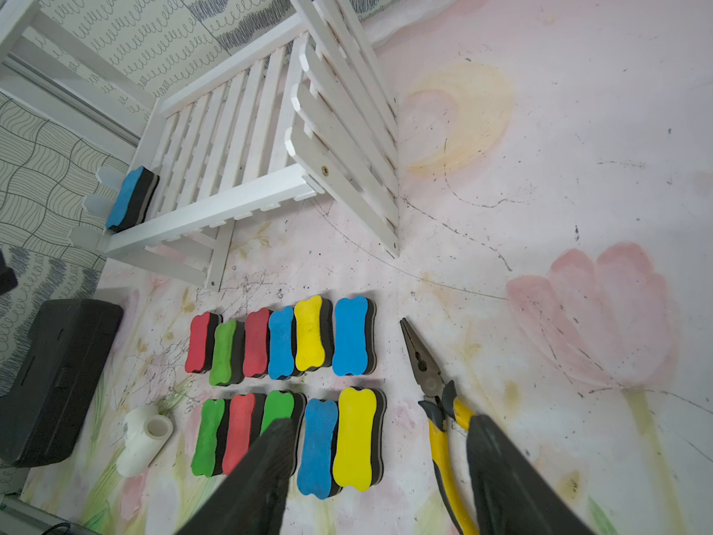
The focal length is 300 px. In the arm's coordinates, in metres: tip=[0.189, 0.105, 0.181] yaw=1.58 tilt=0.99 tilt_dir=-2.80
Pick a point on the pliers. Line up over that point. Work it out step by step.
Pliers: pixel (441, 402)
Going straight down, the gripper lands at: (476, 425)
Gap right in the picture ≈ -0.023 m
Gap up in the picture ≈ 0.015 m
Picture right, in the arm's axes = (cos(yaw), sin(yaw)) = (cos(1.58), sin(1.58)) = (-0.009, 1.000)
Picture up, in the arm's axes = (-sin(yaw), cos(yaw)) = (-1.000, -0.009)
Move = gap right × picture right + gap up × picture up = -0.023 × (-0.009, 1.000) + 0.015 × (-1.000, -0.009) = (-0.015, -0.023) m
New position = tip + move = (0.189, 0.105) + (-0.015, -0.023) = (0.174, 0.082) m
Distance to move = √((-0.015)² + (-0.023)²) = 0.027 m
Lined up to begin with (within 0.02 m)? 0.027 ≥ 0.02, so no
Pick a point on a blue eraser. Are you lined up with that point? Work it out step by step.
Blue eraser: pixel (317, 482)
Going straight down, the gripper lands at: (476, 425)
Gap right in the picture ≈ -0.136 m
Gap up in the picture ≈ -0.043 m
Picture right, in the arm's axes = (cos(yaw), sin(yaw)) = (cos(1.58), sin(1.58)) = (-0.009, 1.000)
Picture up, in the arm's axes = (-sin(yaw), cos(yaw)) = (-1.000, -0.009)
Move = gap right × picture right + gap up × picture up = -0.136 × (-0.009, 1.000) + (-0.043) × (-1.000, -0.009) = (0.044, -0.136) m
New position = tip + move = (0.189, 0.105) + (0.044, -0.136) = (0.233, -0.031) m
Distance to move = √(0.044² + (-0.136)²) = 0.143 m
Lined up (within 0.02 m)? 0.143 ≥ 0.02, so no
